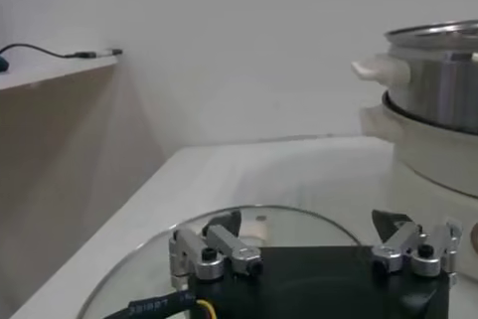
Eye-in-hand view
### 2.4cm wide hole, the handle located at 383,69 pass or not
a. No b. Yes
a.

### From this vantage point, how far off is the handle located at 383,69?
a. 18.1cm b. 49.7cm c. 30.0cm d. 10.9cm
c.

